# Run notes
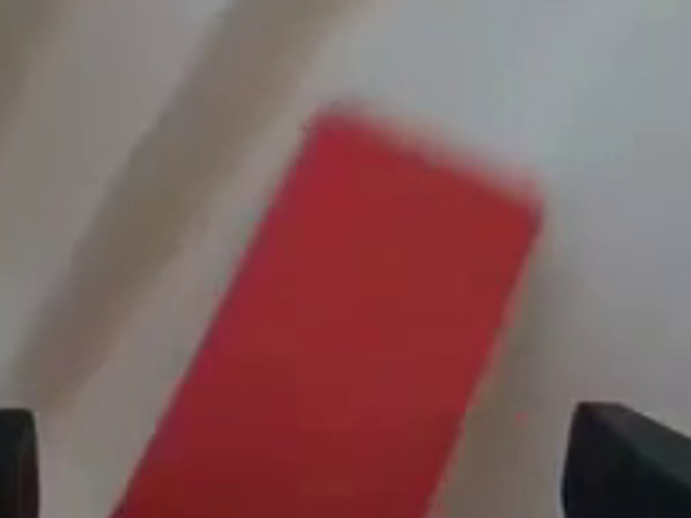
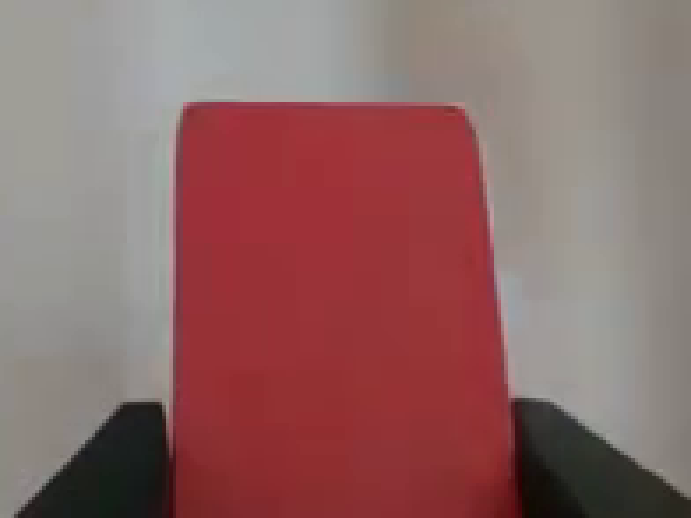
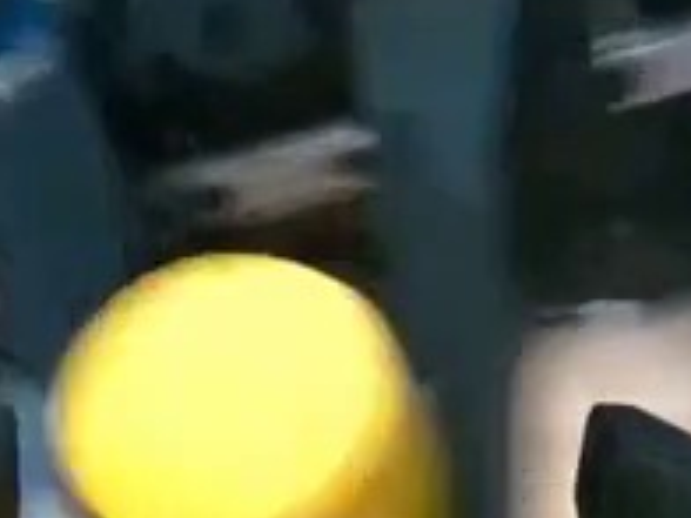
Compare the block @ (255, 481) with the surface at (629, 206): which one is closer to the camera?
the block @ (255, 481)

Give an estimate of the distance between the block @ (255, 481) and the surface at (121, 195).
0.069 m

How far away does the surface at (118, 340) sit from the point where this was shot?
0.107 m

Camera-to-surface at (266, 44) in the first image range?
0.139 m

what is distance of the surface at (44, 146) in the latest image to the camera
0.157 m

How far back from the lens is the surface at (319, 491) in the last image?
0.093 m

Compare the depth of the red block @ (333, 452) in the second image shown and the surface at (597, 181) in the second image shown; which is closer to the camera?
the red block @ (333, 452) in the second image shown

